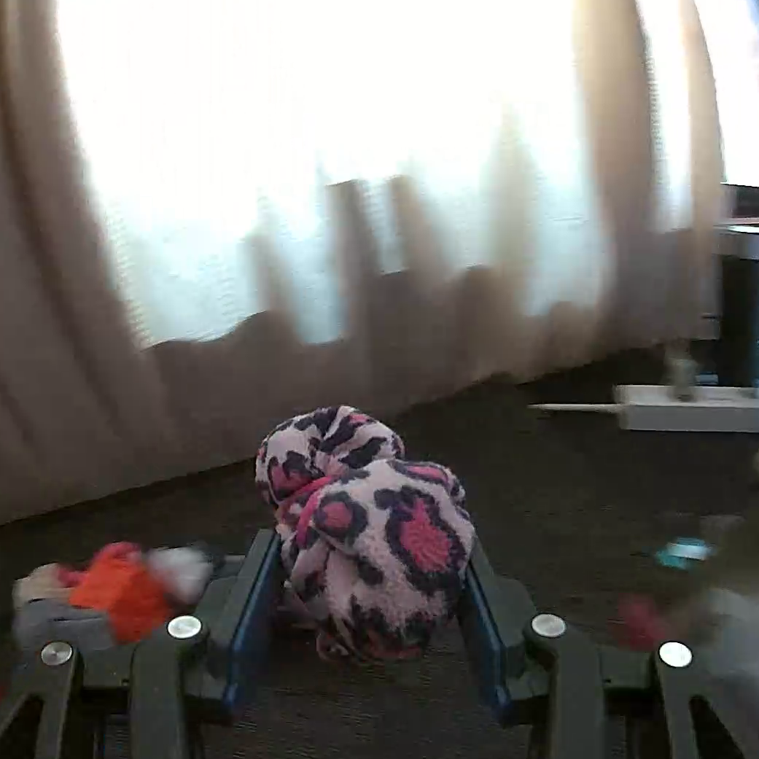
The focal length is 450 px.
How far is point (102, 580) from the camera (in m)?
0.282
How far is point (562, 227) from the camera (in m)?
0.363
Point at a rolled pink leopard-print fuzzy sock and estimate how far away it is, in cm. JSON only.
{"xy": [374, 526], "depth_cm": 9.5}
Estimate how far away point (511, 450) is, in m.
0.390
